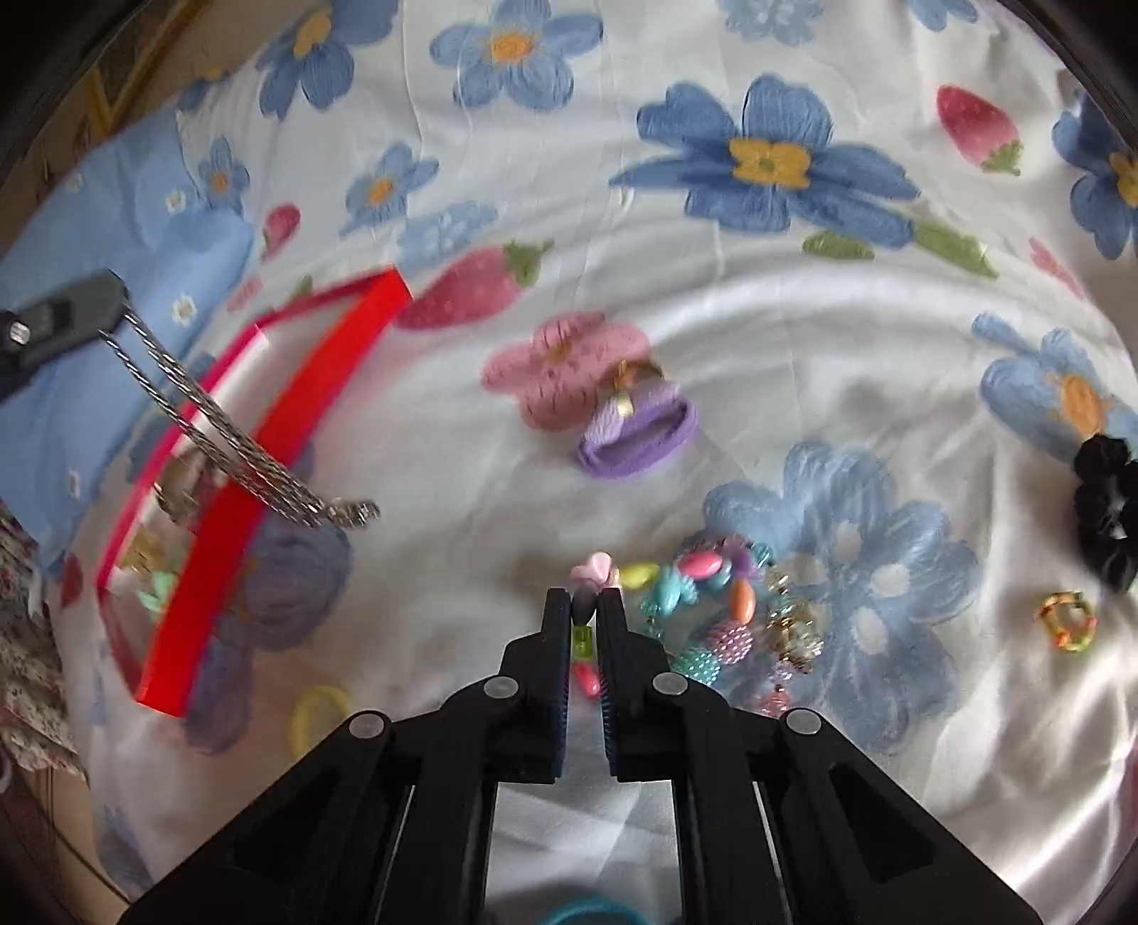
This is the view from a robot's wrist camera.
Please tell me the depth of the purple bow clip at (x=618, y=445) as seen from the camera. Use centimetres.
Answer: Looking through the camera, the purple bow clip at (x=618, y=445) is about 17 cm away.
Quick question, how long is the purple bow clip at (x=618, y=445)? Use centimetres.
Answer: The length of the purple bow clip at (x=618, y=445) is about 5 cm.
